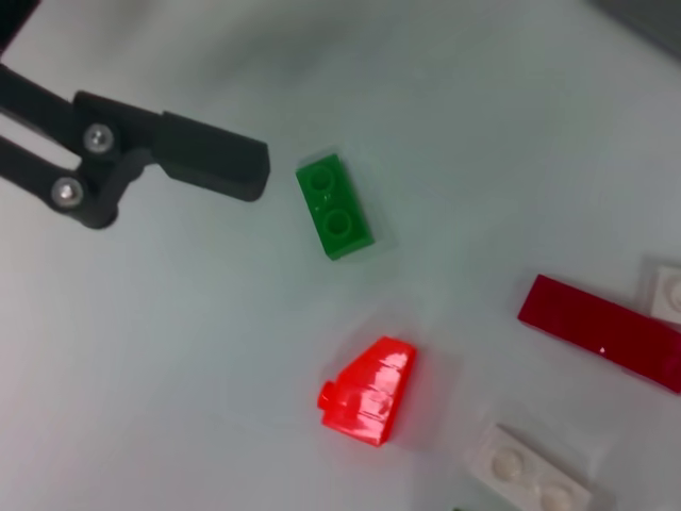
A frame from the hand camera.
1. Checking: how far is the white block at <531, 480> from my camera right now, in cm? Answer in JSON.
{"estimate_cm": 18.5}
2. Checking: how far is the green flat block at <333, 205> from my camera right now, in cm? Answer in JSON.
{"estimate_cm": 21.0}
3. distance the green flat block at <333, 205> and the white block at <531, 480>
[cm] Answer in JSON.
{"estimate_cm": 10.2}
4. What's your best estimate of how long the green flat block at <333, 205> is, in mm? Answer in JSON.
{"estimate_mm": 33}
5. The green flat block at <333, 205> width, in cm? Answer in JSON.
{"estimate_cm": 1.6}
